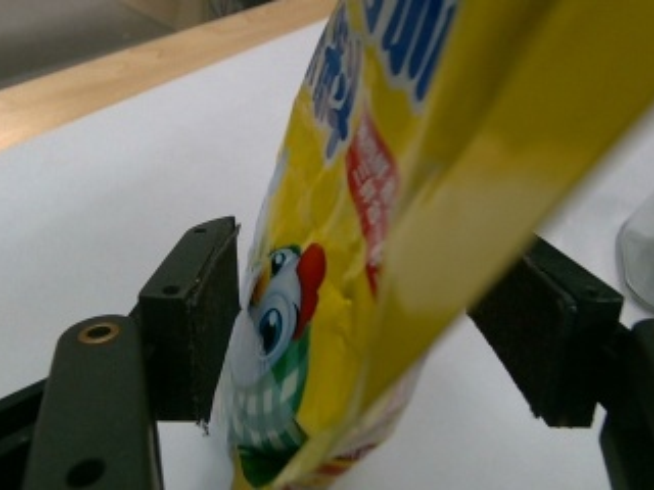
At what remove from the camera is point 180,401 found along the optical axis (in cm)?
7.4

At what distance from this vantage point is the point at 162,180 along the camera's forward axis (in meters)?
0.229

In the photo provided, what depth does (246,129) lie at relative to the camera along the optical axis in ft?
0.897

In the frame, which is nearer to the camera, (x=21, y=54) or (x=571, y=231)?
(x=571, y=231)

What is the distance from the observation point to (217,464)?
141mm

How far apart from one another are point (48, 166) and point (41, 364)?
0.381 feet

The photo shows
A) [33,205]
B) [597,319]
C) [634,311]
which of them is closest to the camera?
[597,319]

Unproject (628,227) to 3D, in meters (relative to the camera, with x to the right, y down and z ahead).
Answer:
(0.175, -0.010, 0.263)

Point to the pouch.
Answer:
[358, 254]

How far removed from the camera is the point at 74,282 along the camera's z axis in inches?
6.98

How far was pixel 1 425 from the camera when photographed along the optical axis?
6.1 centimetres

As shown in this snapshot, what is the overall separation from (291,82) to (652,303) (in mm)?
258

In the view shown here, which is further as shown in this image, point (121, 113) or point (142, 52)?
point (142, 52)

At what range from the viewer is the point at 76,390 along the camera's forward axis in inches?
2.18

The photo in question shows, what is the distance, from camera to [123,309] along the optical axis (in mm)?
173

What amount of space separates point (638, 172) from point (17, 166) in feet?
1.296

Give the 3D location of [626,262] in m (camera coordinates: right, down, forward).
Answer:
(0.159, 0.009, 0.241)

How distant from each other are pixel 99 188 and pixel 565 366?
214 millimetres
